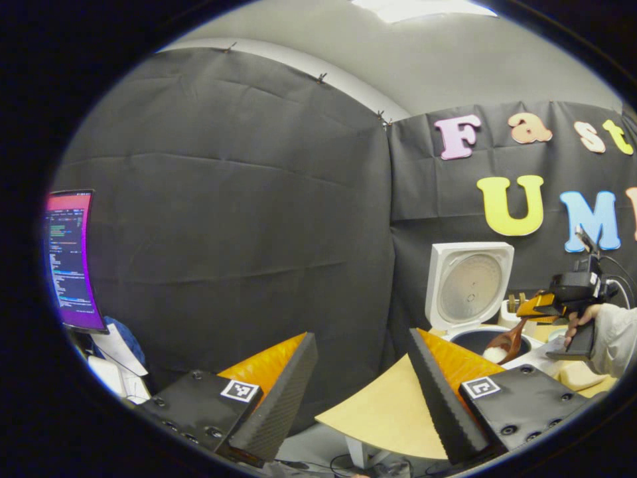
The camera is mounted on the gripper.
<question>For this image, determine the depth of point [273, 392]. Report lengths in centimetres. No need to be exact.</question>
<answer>Approximately 7 cm</answer>
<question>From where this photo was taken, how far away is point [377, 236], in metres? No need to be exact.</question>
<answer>Approximately 1.12 m</answer>
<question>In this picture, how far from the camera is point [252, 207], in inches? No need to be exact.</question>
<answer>Approximately 28 in</answer>
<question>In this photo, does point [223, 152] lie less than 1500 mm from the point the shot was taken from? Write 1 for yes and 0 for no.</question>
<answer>1</answer>
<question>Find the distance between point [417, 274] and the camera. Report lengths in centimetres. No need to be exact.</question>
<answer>Approximately 104 cm</answer>
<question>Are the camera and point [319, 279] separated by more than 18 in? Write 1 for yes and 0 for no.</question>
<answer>1</answer>
